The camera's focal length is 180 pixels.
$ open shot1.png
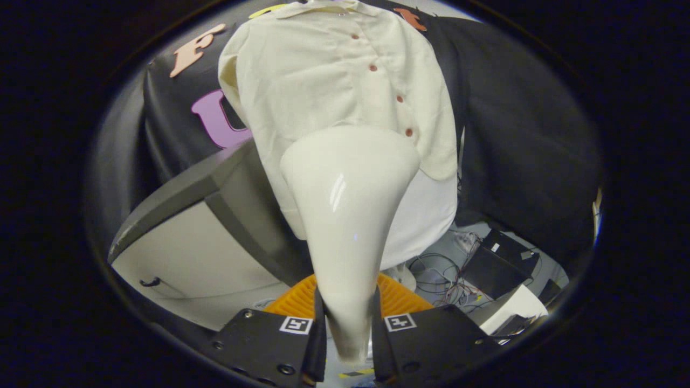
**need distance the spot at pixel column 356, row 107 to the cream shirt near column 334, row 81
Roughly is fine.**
6 centimeters

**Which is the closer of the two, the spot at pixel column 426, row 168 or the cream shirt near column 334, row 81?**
the cream shirt near column 334, row 81

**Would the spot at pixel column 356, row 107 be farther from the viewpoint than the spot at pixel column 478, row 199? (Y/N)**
N

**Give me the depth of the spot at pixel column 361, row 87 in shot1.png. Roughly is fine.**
22 centimeters

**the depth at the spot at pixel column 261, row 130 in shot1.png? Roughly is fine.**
22 centimeters

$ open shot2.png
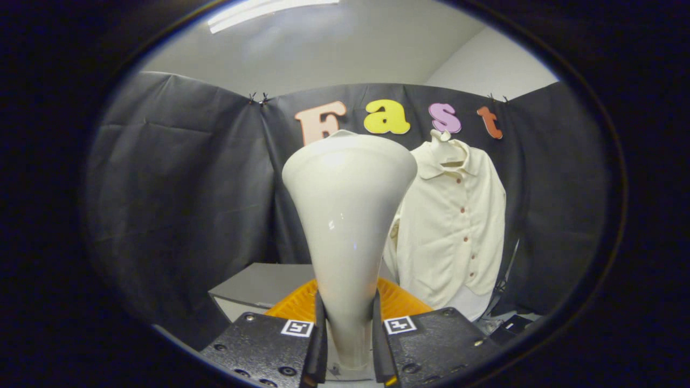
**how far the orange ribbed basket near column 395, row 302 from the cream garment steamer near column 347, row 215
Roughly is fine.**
7 centimeters

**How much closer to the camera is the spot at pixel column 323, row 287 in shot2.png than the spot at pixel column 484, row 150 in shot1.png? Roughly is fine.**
66 centimeters

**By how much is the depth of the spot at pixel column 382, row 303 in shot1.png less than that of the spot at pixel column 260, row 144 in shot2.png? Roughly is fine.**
62 centimeters

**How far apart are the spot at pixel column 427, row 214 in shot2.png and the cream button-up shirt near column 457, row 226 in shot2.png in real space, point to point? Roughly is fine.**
10 centimeters

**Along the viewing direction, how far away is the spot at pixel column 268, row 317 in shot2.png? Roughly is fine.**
6 centimeters

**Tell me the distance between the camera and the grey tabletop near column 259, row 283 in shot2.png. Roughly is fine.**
41 centimeters

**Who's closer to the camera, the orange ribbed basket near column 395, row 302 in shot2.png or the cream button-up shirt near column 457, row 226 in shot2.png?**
the orange ribbed basket

